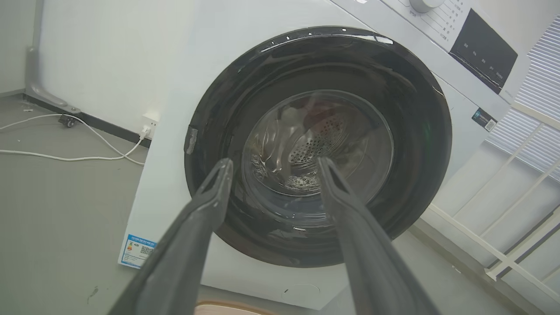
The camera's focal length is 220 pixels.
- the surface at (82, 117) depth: 940 millimetres
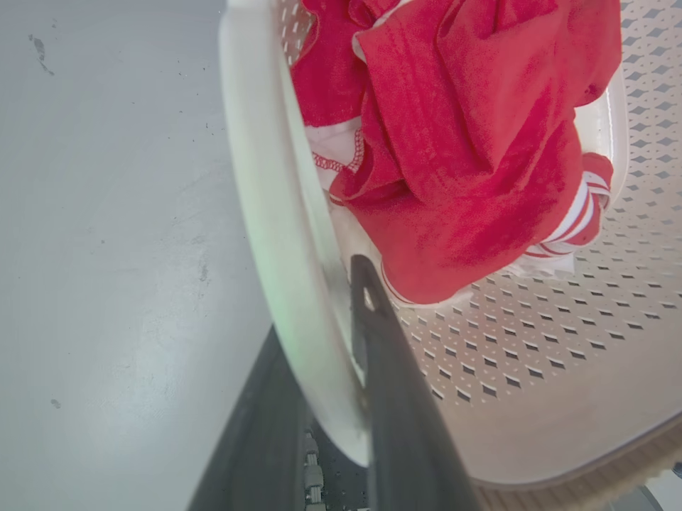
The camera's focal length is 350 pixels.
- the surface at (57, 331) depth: 410 millimetres
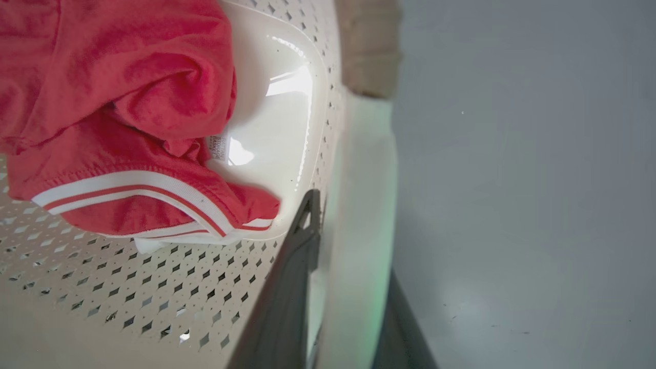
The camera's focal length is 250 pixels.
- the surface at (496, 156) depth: 374 millimetres
